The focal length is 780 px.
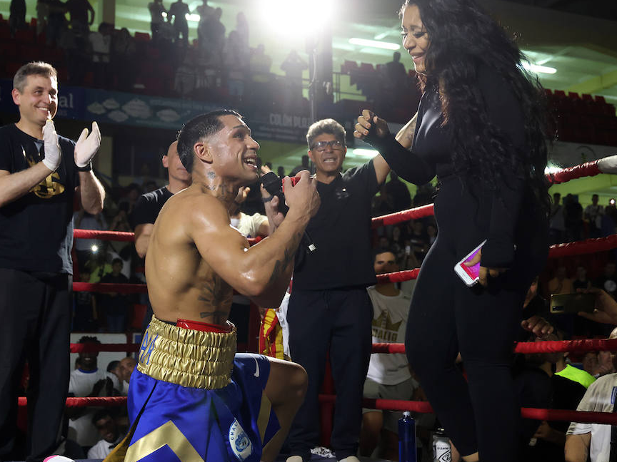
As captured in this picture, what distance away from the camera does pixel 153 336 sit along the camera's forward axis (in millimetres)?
1788

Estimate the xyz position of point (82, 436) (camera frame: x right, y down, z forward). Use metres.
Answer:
(-1.44, 1.31, 4.93)

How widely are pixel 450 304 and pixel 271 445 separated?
587 millimetres

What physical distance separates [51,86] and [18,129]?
18cm

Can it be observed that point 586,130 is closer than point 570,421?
No

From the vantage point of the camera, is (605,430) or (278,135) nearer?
(605,430)

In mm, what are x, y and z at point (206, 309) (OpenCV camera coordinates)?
(-236, 181, 1801)

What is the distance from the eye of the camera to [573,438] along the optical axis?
2792 millimetres

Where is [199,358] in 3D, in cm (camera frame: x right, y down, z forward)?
(-25, 29, 175)

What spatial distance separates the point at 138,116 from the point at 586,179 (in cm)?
1081

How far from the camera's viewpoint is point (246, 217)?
12.5 ft

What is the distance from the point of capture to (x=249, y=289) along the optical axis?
5.41 ft

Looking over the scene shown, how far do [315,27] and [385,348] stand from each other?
8.38ft

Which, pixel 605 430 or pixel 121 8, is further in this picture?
pixel 121 8

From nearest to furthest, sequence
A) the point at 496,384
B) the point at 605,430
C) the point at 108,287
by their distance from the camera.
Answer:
the point at 496,384 → the point at 605,430 → the point at 108,287

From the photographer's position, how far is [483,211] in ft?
5.68

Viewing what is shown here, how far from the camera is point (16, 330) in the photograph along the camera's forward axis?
2495 mm

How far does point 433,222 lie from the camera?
10.3 m

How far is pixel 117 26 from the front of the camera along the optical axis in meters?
13.9

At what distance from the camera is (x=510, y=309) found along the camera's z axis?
66.9 inches

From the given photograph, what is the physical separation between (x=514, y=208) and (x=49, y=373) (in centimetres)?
166

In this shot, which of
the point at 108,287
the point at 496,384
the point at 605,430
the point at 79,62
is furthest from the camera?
the point at 79,62

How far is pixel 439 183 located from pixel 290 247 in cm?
44
